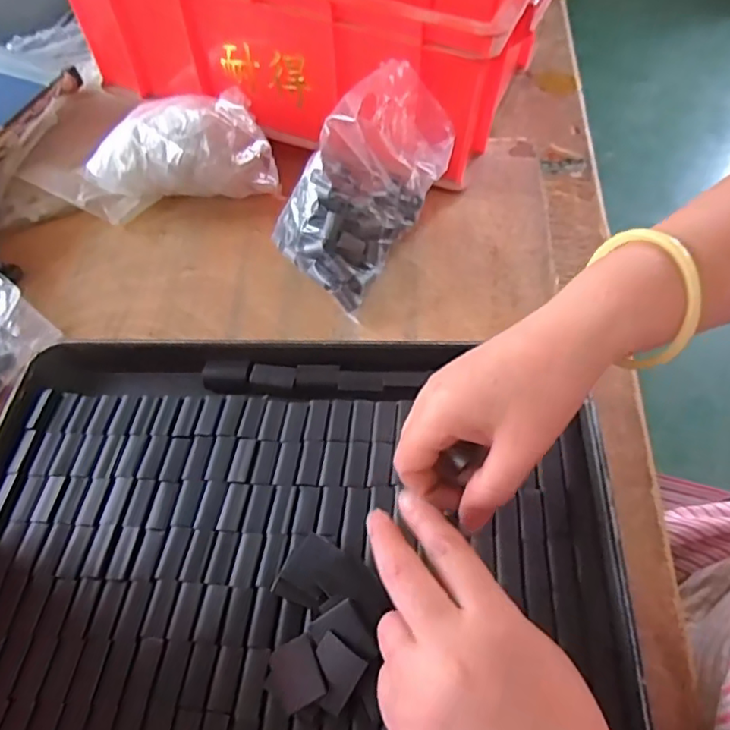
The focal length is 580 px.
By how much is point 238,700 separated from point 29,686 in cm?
11.6

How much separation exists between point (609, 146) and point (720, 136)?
1.227 feet

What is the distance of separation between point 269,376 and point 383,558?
0.196 meters

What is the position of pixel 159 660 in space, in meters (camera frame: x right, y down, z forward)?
(-0.109, 0.159, 0.308)

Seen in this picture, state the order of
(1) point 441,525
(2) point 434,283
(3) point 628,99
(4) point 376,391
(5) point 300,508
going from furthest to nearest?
(3) point 628,99, (2) point 434,283, (4) point 376,391, (5) point 300,508, (1) point 441,525

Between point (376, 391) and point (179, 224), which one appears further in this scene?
point (179, 224)

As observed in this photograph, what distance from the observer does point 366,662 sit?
27.8cm

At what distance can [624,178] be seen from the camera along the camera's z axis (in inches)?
63.91

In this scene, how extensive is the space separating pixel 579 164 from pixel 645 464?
0.324m

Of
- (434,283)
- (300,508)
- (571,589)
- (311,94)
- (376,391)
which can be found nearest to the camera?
(571,589)

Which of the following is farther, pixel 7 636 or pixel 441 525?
pixel 7 636

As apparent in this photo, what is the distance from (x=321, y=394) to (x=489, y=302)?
0.499 ft

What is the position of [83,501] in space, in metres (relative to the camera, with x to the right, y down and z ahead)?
(-0.175, 0.086, 0.369)

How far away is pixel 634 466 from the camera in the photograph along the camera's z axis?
0.379 m

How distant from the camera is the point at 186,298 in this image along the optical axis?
48.9 cm

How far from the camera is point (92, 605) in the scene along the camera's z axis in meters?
0.331

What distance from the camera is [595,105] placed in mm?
1802

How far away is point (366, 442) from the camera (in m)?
0.377

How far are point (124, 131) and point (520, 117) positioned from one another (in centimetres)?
38.8

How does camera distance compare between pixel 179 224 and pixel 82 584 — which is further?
pixel 179 224

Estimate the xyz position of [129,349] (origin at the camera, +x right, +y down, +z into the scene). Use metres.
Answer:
(-0.171, -0.010, 0.436)

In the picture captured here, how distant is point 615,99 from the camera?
181.4 cm

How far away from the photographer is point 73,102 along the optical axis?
0.588m
